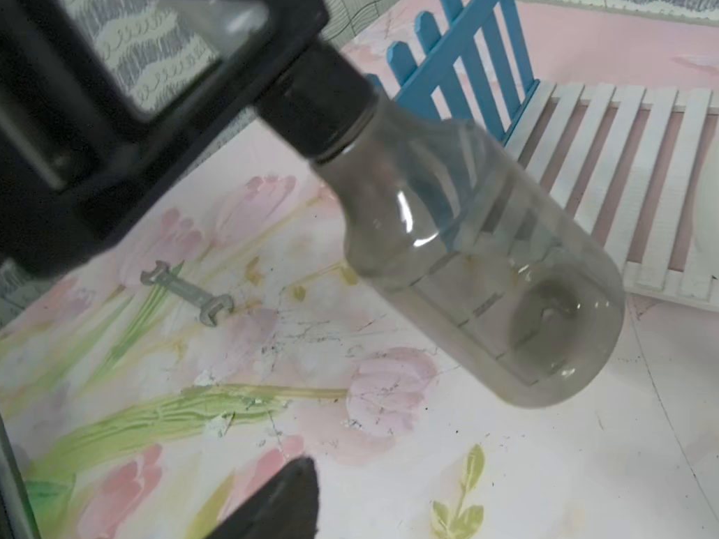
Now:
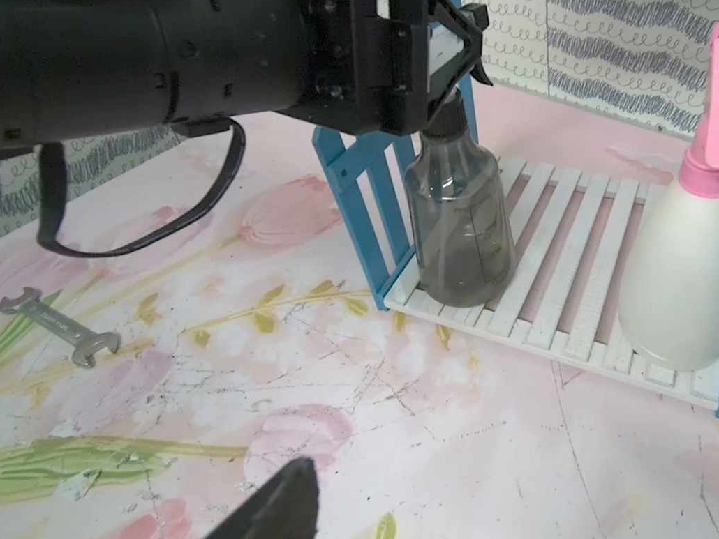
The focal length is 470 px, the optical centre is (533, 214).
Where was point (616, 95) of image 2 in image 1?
out of view
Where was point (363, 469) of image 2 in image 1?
[449, 405]
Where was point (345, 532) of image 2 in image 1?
[439, 463]
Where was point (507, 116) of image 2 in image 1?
[561, 38]
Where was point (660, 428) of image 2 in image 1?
out of view
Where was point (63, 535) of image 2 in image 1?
[214, 466]
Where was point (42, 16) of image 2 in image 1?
moved
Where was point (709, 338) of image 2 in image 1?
out of view
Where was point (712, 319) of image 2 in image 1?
out of view
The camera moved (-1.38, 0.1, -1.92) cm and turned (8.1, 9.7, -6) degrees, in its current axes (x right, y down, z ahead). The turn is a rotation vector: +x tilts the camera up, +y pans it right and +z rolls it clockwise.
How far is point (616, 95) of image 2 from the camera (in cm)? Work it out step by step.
Same point in image 1: out of view, so can't triangulate
Depth ≈ 63.9 cm
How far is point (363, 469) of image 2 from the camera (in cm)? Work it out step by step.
Same point in image 1: (449, 405)
Lens distortion: small, but non-square pixels can throw off triangulation
Depth ≈ 31.9 cm
